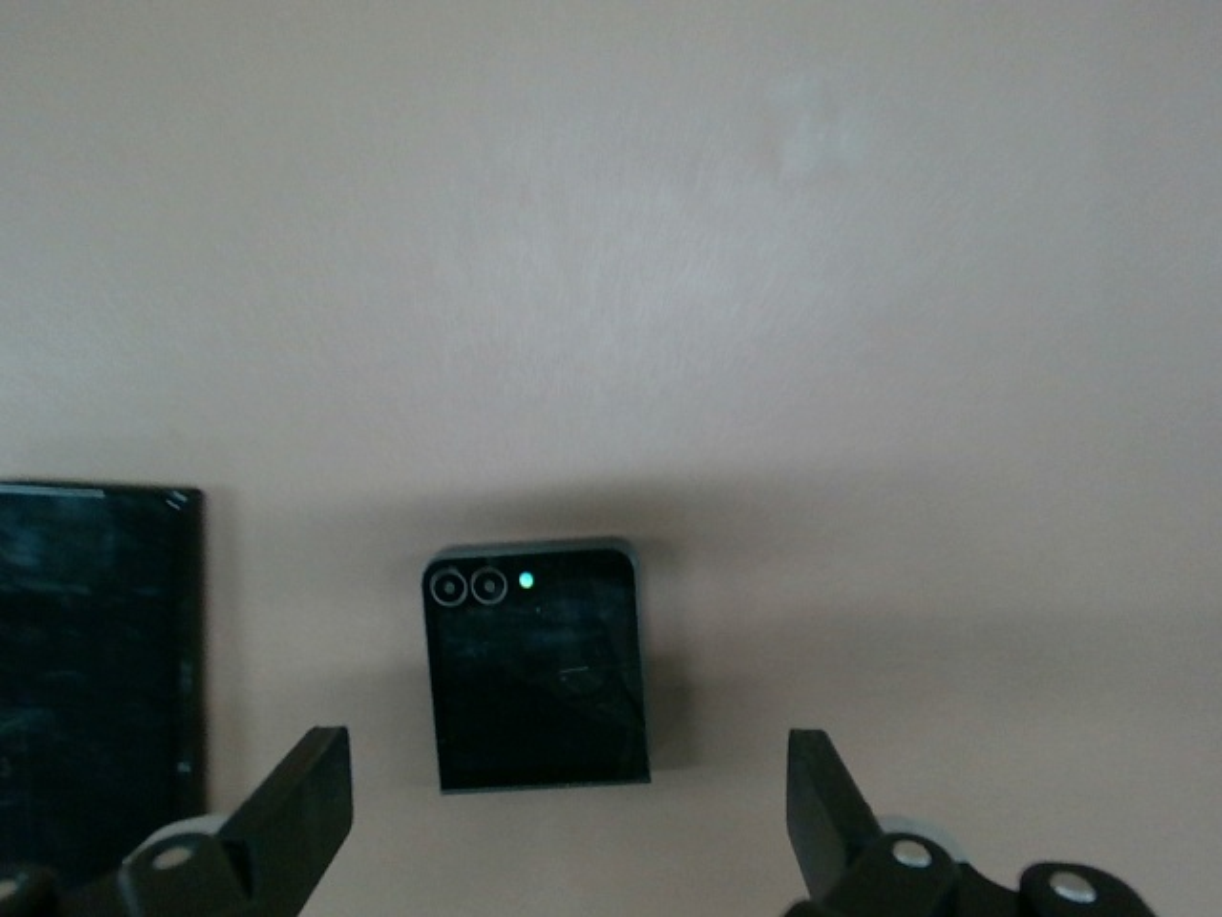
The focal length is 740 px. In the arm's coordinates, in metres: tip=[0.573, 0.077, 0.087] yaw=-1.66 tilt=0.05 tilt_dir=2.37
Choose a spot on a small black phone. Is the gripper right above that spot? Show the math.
Small black phone: at (539, 665)
Where the gripper would land: (591, 633)
Offset right in the picture ≈ -0.017 m
Offset up in the picture ≈ -0.011 m
Picture right, in the arm's axes = (cos(yaw), sin(yaw)) = (cos(-1.66), sin(-1.66)) = (-0.089, -0.996)
Picture up, in the arm's axes = (-sin(yaw), cos(yaw)) = (0.996, -0.089)
Move = offset right · picture right + offset up · picture up = -0.017 · (-0.089, -0.996) + (-0.011) · (0.996, -0.089) = (-0.009, 0.018) m
Goal = tip + move = (0.573, 0.077) + (-0.009, 0.018) = (0.564, 0.095) m
Distance to move = √((-0.009)² + 0.018²) = 0.02012 m
Lined up (within 0.02 m)? 0.02012 ≥ 0.02, so no
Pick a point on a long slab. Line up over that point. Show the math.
Long slab: at (96, 640)
Where the gripper would land: (591, 633)
Offset right in the picture ≈ -0.170 m
Offset up in the picture ≈ -0.005 m
Picture right, in the arm's axes = (cos(yaw), sin(yaw)) = (cos(-1.66), sin(-1.66)) = (-0.089, -0.996)
Picture up, in the arm's axes = (-sin(yaw), cos(yaw)) = (0.996, -0.089)
Move = offset right · picture right + offset up · picture up = -0.170 · (-0.089, -0.996) + (-0.005) · (0.996, -0.089) = (0.010, 0.170) m
Goal = tip + move = (0.573, 0.077) + (0.010, 0.170) = (0.583, 0.247) m
Distance to move = √(0.010² + 0.170²) = 0.170 m
Already lined up (within 0.02 m)? 0.170 ≥ 0.02, so no
